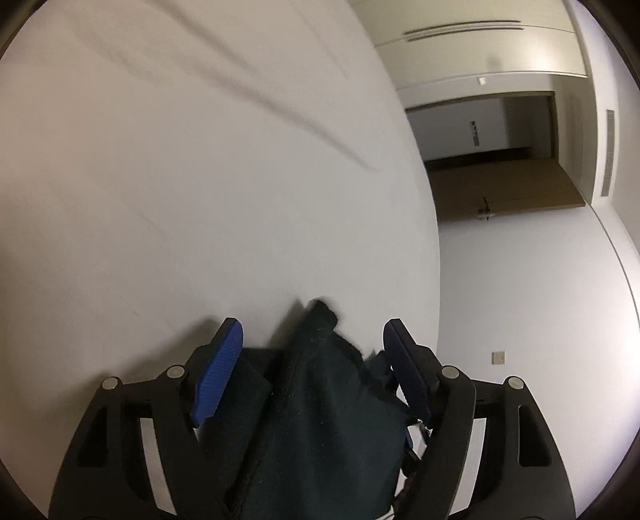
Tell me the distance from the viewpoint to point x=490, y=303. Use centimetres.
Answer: 158
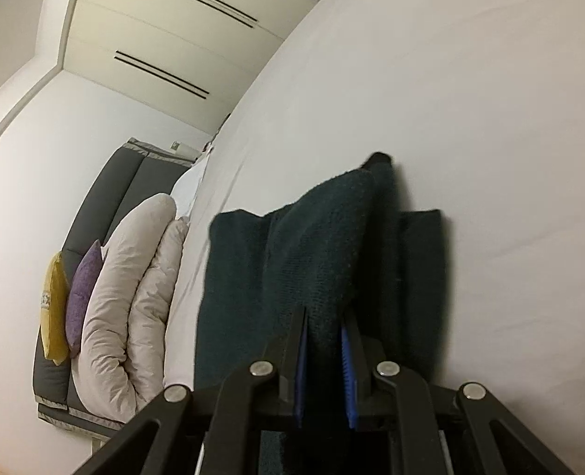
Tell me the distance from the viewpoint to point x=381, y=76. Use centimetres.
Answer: 26
